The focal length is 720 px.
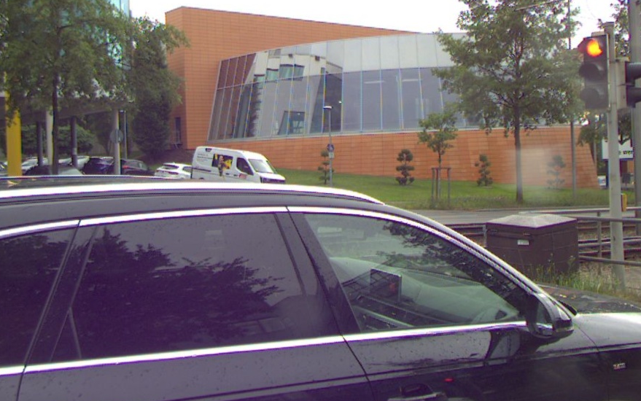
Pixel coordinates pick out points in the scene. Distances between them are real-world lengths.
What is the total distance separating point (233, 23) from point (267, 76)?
911cm

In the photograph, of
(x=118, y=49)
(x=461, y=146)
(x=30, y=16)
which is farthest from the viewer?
(x=461, y=146)

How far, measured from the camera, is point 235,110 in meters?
67.6

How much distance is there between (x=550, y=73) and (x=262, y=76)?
29321 mm

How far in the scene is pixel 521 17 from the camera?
115 feet

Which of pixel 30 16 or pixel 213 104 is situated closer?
pixel 30 16

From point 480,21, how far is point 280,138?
860 inches

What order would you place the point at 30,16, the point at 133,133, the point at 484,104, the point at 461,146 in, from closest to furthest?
1. the point at 30,16
2. the point at 484,104
3. the point at 461,146
4. the point at 133,133

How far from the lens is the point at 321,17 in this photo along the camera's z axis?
72.6 m

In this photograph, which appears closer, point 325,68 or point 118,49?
point 118,49

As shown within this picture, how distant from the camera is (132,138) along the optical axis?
2398 inches

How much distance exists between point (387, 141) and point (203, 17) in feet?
69.8

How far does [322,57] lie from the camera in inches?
2213

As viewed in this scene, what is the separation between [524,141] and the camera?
2185 inches

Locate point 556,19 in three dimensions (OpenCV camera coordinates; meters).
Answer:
(11.80, -8.83, 37.30)

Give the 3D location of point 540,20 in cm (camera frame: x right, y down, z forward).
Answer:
(1138, -908, 3843)

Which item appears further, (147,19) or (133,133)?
(133,133)

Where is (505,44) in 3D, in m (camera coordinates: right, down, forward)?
(9.12, -7.46, 36.51)

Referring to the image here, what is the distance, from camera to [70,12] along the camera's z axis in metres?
22.5

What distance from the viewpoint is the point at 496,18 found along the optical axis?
117 ft

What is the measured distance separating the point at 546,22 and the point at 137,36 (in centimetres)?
2173

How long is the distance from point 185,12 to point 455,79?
99.6ft

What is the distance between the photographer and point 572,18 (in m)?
36.8
